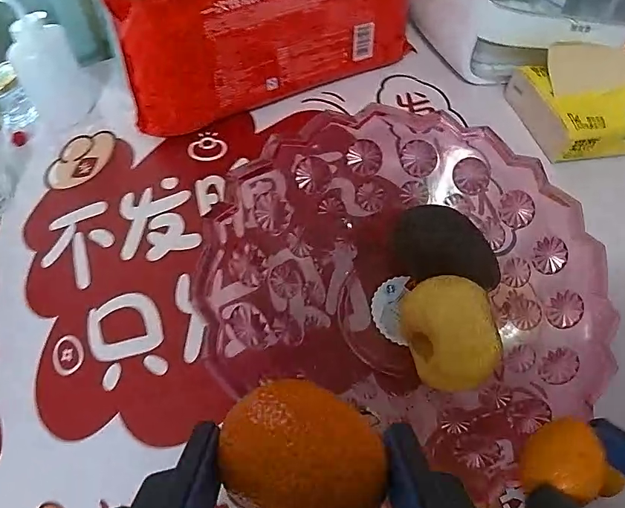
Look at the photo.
### Looking at this photo, what's the depth of the spot at (328, 356) (metres)? Number only.
0.306

### Looking at this photo, what's the depth of the spot at (27, 470) (metres)? Number only.
0.257

### Looking at this photo, what's the depth of the spot at (251, 117) (metres)? Number only.
0.419

### Looking at this photo, what's the depth of the spot at (617, 285) (metres)? Number only.
0.346

